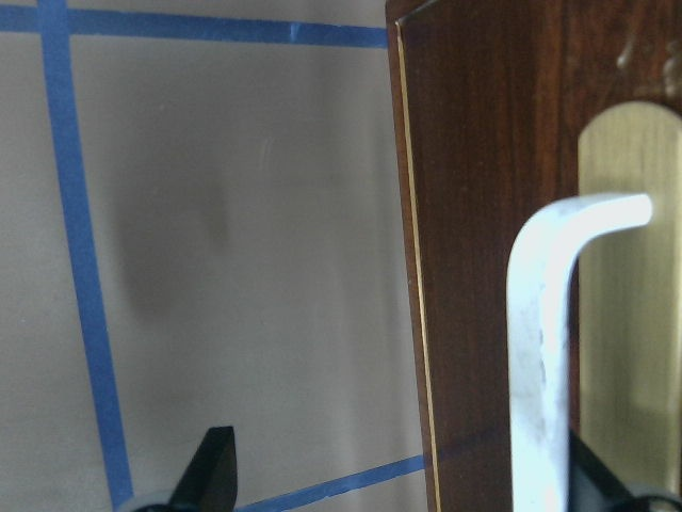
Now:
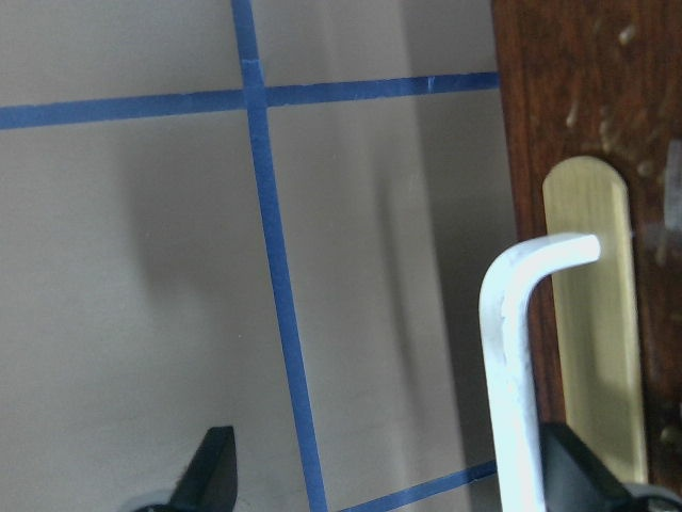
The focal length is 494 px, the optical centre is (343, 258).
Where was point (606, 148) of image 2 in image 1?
moved
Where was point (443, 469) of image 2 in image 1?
[287, 484]
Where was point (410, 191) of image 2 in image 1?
[261, 159]
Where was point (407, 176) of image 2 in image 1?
[258, 141]
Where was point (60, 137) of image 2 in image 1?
out of view
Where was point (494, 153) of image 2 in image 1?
[370, 124]
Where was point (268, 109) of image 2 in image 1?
[71, 37]
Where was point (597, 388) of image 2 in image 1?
moved
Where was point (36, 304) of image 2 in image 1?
out of view
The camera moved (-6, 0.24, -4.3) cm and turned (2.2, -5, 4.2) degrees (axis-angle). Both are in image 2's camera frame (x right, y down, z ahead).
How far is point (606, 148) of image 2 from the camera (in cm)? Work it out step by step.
Match in image 1: it moved, so can't triangulate
Depth by eye ≈ 13.9 cm
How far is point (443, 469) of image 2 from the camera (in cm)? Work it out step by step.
Match in image 1: (287, 484)
Lens distortion: small
Without the rotation = (287, 484) rotated by (-2.2, 5, -4.2) degrees = (347, 508)
Disparity in x = 347 - 443 = -96 px
Pixels from centre = 347 - 343 = 4 px
Depth = (focal length * move right - pixels from centre * move ahead) / disparity = (494 * (-6) - 4 * (-4.3)) / (-96) = (-2964 - (-17.2)) / (-96) = -2946.8 / (-96) = 30.7 cm
